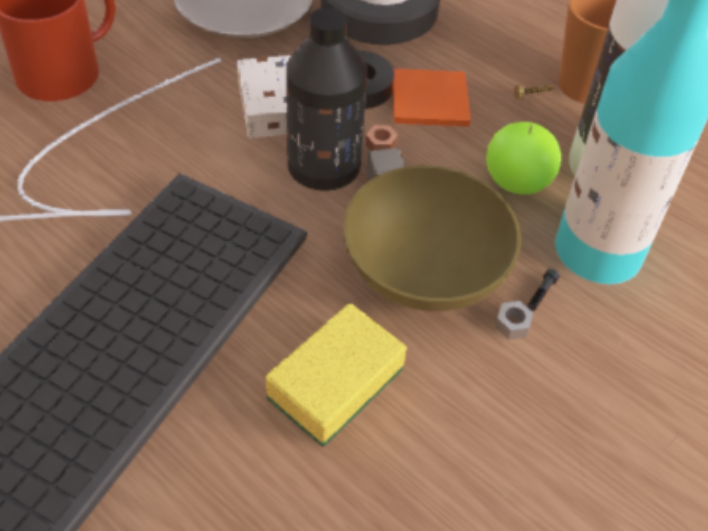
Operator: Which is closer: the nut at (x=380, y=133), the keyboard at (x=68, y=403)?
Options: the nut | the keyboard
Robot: the keyboard
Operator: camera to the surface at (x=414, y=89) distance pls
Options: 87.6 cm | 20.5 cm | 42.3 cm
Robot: 87.6 cm
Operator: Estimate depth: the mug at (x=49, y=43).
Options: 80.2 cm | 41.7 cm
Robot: 80.2 cm
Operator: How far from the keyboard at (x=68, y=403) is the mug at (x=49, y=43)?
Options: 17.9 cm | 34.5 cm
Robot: 34.5 cm
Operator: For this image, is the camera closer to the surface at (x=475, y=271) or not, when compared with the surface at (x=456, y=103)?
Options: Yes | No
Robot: Yes
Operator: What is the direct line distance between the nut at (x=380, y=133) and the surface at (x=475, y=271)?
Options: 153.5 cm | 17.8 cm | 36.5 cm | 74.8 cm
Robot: 17.8 cm
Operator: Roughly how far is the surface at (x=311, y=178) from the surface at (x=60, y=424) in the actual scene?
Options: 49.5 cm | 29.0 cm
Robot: 29.0 cm
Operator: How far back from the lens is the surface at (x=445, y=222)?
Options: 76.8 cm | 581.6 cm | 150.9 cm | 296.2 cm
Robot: 76.8 cm
